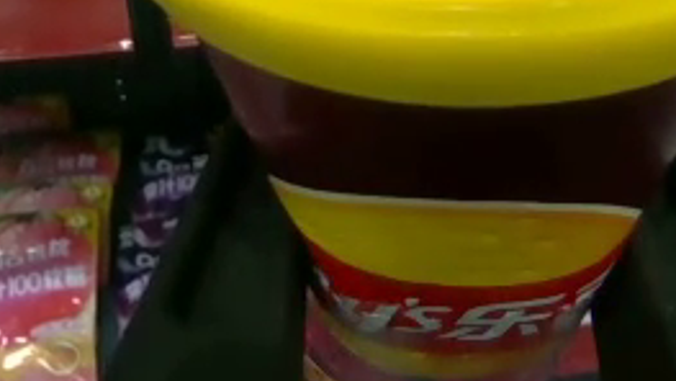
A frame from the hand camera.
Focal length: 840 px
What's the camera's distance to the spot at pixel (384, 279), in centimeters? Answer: Close to 7.9 cm.
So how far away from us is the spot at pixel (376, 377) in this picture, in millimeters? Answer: Roughly 101 mm from the viewpoint.
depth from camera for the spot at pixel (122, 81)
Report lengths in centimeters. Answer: Around 80.4 cm.
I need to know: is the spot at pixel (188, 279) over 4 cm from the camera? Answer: Yes.
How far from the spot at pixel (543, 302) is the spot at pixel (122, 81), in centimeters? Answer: Approximately 76.5 cm.
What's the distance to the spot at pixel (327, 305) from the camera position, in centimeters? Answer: Somewhere near 9.2 cm.
